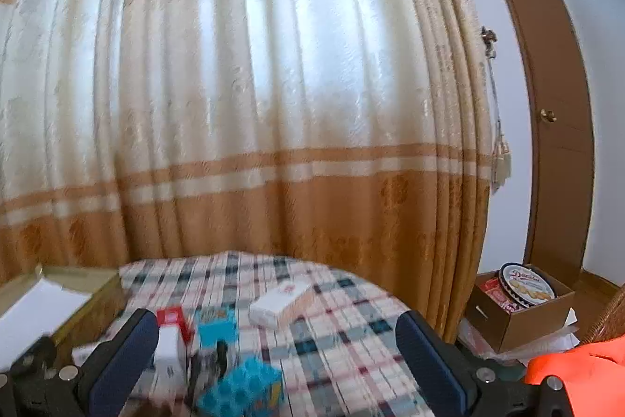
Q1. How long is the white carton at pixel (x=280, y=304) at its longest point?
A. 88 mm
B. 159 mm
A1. A

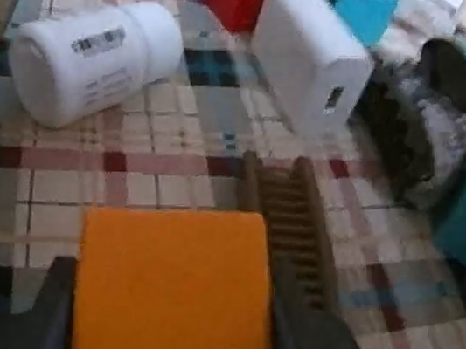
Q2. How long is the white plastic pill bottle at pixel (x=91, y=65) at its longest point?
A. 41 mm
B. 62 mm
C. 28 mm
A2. B

